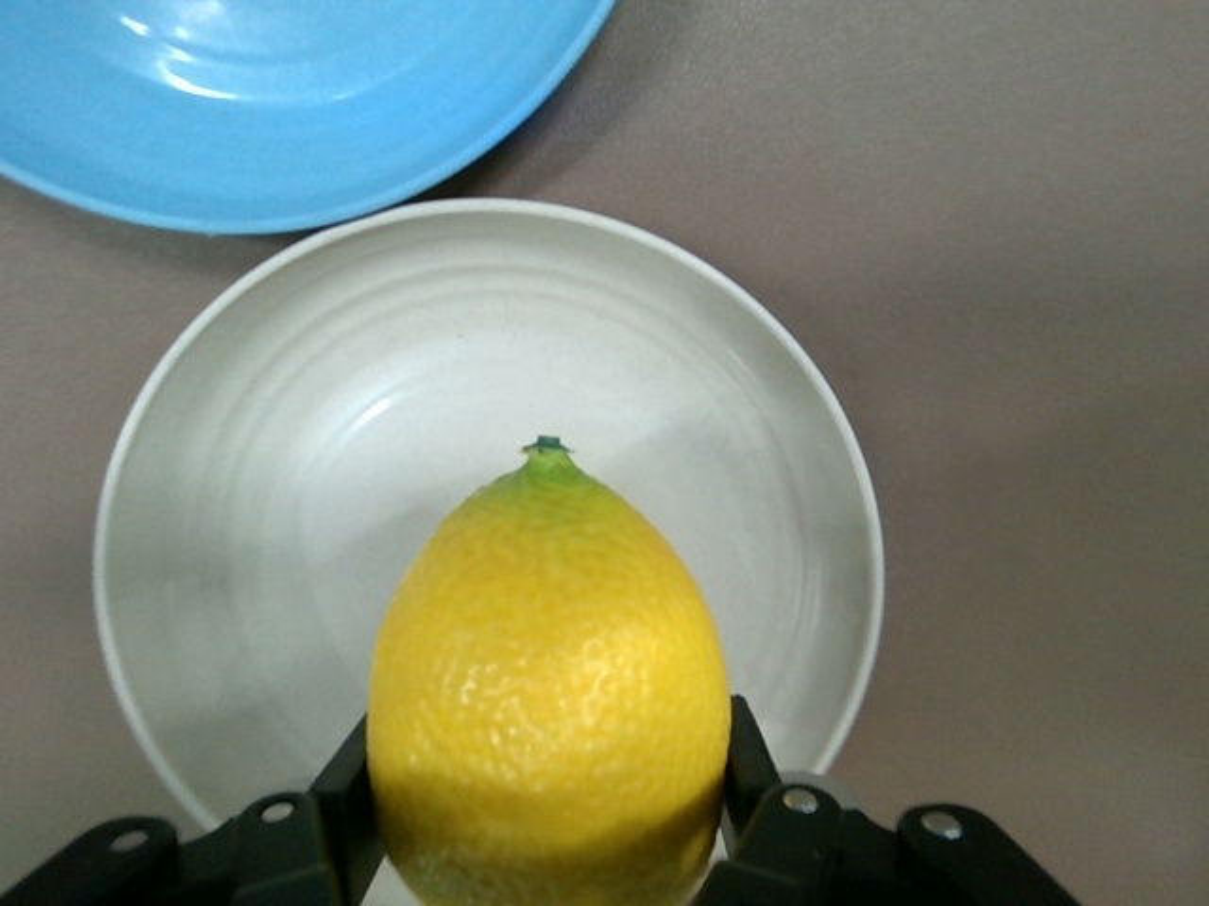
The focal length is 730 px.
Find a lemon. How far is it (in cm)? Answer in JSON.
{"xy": [548, 731], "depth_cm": 10.4}
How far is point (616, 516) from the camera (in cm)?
12.8
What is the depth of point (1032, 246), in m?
0.201
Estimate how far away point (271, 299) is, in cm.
17.7
